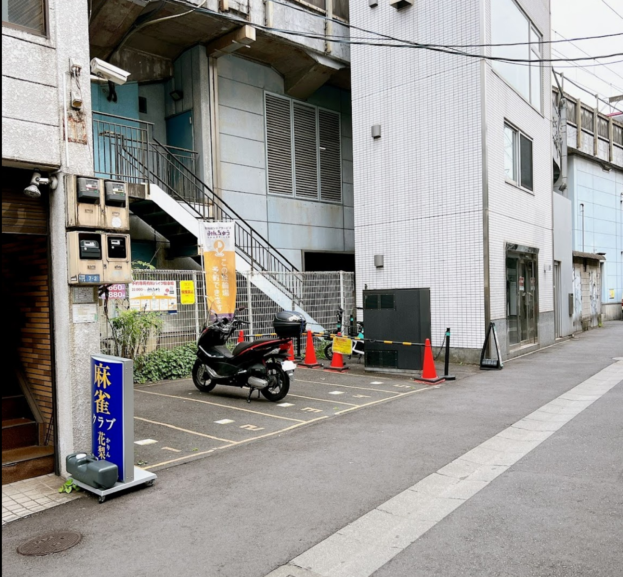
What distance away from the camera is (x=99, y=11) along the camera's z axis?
1281 centimetres

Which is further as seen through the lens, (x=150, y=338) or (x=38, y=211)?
(x=150, y=338)

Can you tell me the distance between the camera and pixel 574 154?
2470 centimetres

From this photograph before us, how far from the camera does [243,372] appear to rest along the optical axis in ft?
29.7

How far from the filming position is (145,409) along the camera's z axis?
337 inches

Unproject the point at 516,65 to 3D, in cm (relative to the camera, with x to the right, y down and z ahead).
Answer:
(553, -599, 1491)

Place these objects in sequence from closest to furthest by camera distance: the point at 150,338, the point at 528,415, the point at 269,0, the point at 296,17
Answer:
the point at 528,415, the point at 150,338, the point at 269,0, the point at 296,17

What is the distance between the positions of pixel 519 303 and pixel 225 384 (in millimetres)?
8907

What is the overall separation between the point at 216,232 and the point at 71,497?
6.77 m

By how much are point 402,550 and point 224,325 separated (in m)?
6.04

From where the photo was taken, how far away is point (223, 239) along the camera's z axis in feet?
36.8

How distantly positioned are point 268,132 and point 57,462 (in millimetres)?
13208

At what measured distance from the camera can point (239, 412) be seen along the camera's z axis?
8.43m

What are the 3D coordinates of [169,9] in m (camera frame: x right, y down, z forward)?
(-3.47, -6.78, 13.47)

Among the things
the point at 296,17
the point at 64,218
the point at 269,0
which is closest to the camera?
the point at 64,218

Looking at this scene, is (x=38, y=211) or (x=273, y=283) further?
(x=273, y=283)

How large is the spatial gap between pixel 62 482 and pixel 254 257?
10.6 m

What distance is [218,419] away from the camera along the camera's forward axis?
7.97 metres

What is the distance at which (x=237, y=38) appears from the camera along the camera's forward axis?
1452 centimetres

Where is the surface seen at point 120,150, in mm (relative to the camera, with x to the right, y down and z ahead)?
(-4797, -3447, 13875)

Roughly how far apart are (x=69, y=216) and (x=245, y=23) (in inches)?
373

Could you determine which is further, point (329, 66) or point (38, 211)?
point (329, 66)

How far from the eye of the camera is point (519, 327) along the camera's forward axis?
48.7 feet
